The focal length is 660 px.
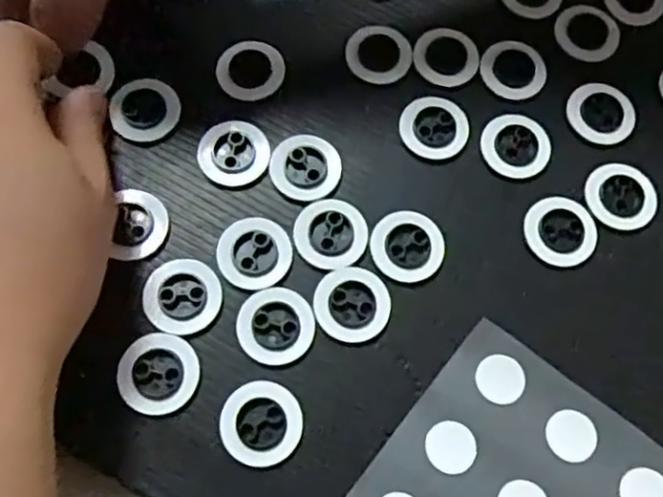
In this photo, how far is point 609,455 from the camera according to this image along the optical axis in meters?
0.232

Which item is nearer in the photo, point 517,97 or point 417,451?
point 417,451

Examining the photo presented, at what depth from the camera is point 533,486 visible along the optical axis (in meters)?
0.228

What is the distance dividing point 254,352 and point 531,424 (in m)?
0.102

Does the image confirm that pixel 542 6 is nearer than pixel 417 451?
No

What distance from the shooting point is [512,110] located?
0.900 ft

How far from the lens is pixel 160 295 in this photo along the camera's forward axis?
0.788 feet

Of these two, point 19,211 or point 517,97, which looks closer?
point 19,211

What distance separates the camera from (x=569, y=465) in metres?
0.230

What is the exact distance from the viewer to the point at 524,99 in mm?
277

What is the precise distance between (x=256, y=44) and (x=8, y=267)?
0.146m

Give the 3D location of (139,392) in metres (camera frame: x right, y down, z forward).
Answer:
(-0.067, 0.050, 0.230)

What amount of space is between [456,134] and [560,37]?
7.1cm

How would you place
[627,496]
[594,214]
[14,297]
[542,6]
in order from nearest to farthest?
[14,297] → [627,496] → [594,214] → [542,6]

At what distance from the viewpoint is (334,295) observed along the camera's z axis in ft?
0.799

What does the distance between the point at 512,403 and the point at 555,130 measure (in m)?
0.115

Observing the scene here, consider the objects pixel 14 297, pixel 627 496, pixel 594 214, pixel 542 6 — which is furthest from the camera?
pixel 542 6

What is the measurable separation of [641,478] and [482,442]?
0.056 m

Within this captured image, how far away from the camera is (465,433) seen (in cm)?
23.2

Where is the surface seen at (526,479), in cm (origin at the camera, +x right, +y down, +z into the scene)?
(6.8, 8.0, 22.8)

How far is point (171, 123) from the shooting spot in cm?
26.7

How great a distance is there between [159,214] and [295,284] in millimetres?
60

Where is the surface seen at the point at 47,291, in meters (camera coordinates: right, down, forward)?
(-0.079, 0.012, 0.183)
